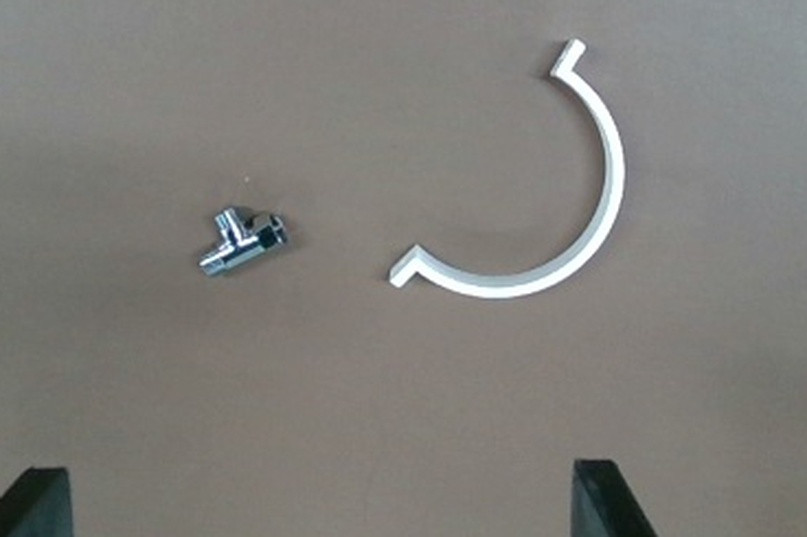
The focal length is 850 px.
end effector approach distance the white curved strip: 39 cm
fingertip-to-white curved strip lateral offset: Right 8 cm
